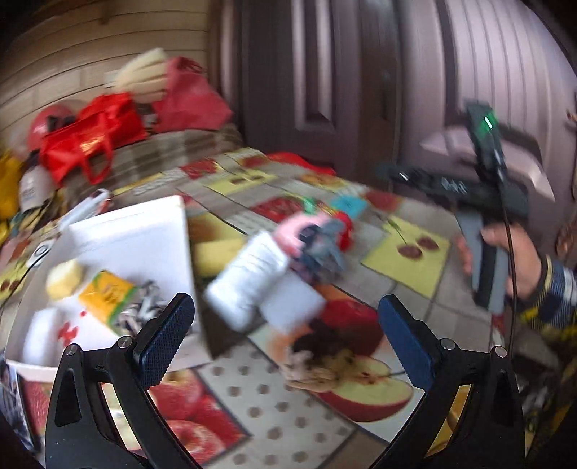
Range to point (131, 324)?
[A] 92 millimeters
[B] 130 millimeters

[B] 130 millimeters

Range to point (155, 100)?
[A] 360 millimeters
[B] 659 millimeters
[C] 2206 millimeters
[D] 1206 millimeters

[B] 659 millimeters

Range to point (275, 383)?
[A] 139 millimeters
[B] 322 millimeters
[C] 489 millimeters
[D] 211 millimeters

[A] 139 millimeters

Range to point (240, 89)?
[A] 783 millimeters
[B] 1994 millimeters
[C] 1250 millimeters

[A] 783 millimeters

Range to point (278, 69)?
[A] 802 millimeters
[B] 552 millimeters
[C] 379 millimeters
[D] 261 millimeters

[A] 802 millimeters

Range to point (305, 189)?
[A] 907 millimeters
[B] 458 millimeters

[B] 458 millimeters

